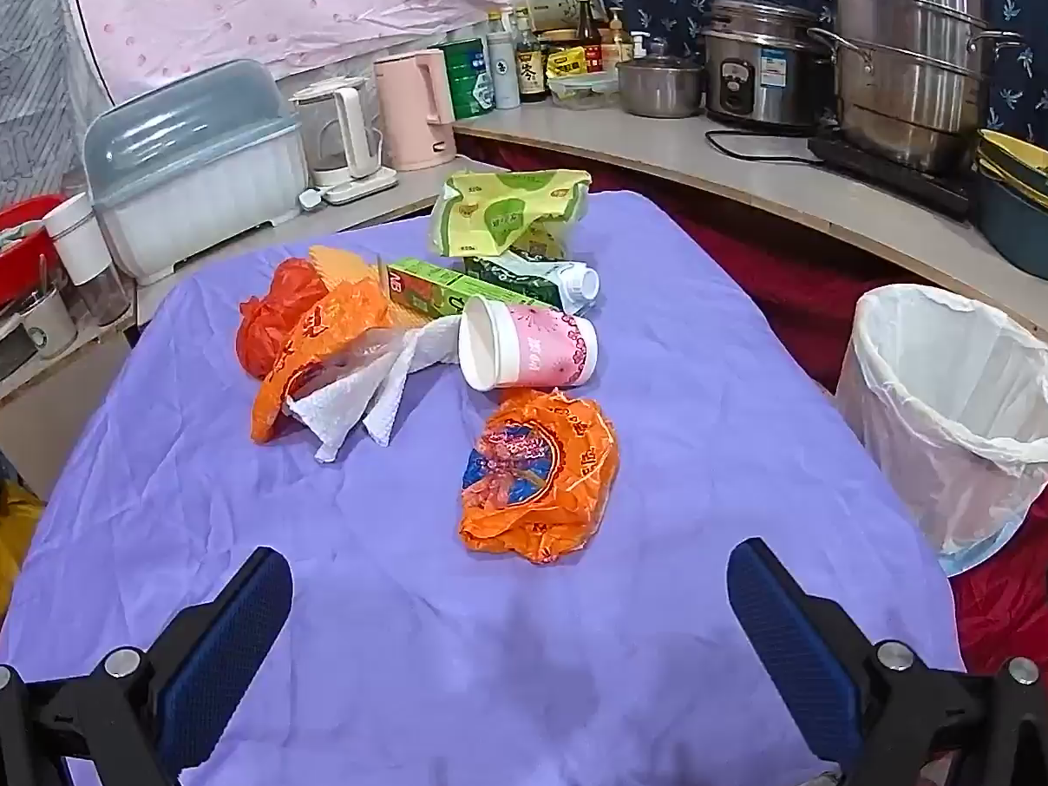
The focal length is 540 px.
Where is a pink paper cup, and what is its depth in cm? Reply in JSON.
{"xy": [530, 345], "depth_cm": 35.0}
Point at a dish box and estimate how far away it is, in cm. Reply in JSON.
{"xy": [200, 166], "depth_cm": 69.6}
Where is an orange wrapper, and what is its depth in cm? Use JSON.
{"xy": [539, 474], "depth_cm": 31.9}
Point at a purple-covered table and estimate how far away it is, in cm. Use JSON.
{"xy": [417, 651], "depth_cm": 25.2}
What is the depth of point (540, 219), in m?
0.462
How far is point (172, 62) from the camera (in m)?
0.726
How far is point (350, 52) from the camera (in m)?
0.951
